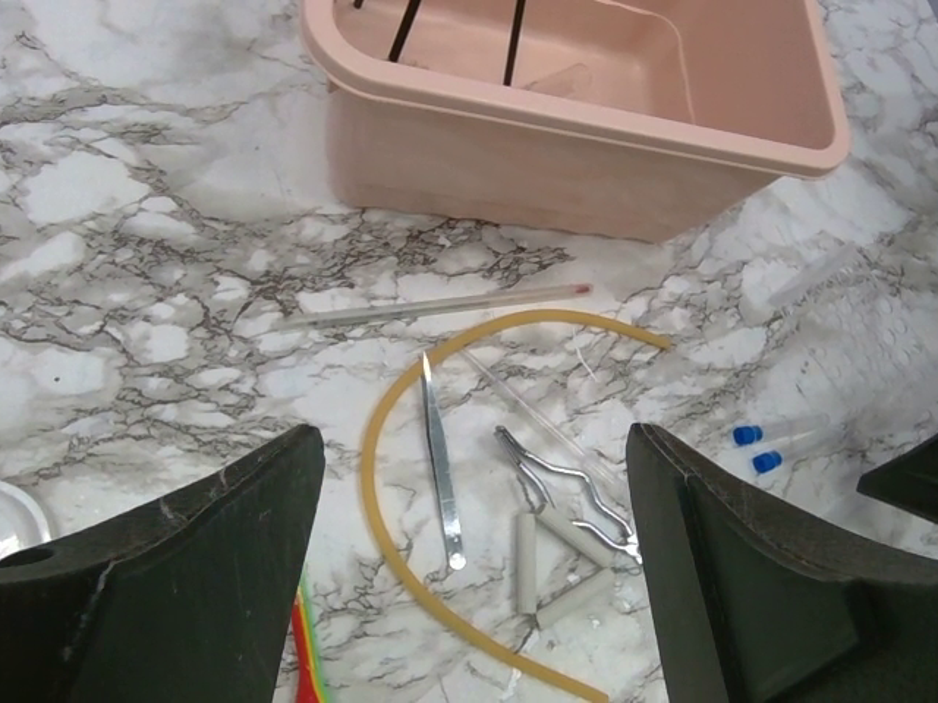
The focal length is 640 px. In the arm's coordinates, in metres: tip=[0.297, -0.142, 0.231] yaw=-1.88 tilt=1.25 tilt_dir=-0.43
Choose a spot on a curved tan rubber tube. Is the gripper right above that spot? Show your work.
Curved tan rubber tube: at (540, 315)
Where the gripper would land: (353, 525)
Error right in the image ≈ 0.106 m
Error up in the image ≈ 0.135 m
Image right, in the arm's axes = (cos(yaw), sin(yaw)) = (cos(-1.88), sin(-1.88)) = (-0.304, -0.953)
Image up, in the arm's axes = (-sin(yaw), cos(yaw)) = (0.953, -0.304)
Move = error right × image right + error up × image up = 0.106 × (-0.304, -0.953) + 0.135 × (0.953, -0.304) = (0.096, -0.142) m
New position = tip + move = (0.297, -0.142) + (0.096, -0.142) = (0.393, -0.284) m
Length of the move = √(0.096² + (-0.142)²) = 0.171 m
Lined up (within 0.02 m)? 0.171 ≥ 0.02, so no
